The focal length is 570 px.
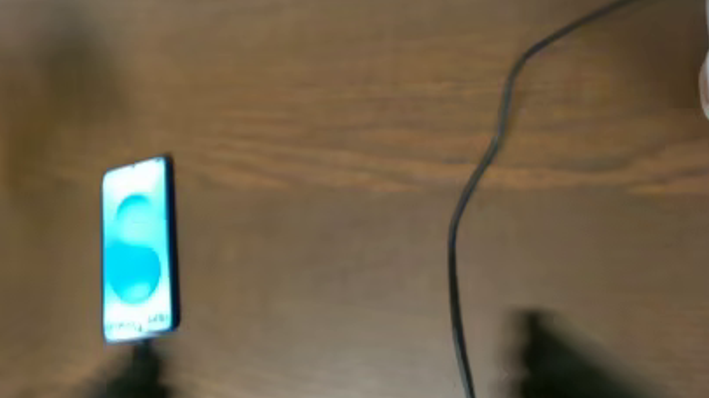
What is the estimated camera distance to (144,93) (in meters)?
0.546

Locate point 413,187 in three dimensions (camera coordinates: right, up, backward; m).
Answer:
(0.045, 0.009, -0.444)

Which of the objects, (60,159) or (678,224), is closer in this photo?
(678,224)

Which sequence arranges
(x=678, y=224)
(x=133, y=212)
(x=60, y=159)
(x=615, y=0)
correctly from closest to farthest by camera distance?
(x=678, y=224), (x=615, y=0), (x=133, y=212), (x=60, y=159)

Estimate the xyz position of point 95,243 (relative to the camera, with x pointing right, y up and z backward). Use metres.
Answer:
(-0.245, -0.042, -0.524)

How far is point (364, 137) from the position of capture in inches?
18.31

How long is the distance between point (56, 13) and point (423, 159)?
1.504ft

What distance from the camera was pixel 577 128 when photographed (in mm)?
417

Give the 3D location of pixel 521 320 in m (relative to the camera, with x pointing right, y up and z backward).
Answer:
(0.114, -0.083, -0.401)

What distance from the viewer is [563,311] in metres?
0.395

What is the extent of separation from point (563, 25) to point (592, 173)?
11.9 centimetres

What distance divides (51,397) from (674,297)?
1.666ft

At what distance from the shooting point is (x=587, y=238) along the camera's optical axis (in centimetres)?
40.0

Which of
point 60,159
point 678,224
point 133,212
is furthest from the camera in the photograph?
point 60,159

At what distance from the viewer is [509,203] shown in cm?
42.0

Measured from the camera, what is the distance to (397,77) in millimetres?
468

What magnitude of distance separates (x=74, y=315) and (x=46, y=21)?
1.098 feet

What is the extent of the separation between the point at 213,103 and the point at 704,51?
0.394 m

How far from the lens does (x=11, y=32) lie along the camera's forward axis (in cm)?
62.5

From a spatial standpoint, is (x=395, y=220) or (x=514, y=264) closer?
(x=514, y=264)

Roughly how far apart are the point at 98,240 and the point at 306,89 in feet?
0.795

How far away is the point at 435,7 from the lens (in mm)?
471

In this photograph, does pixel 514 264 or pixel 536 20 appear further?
pixel 536 20
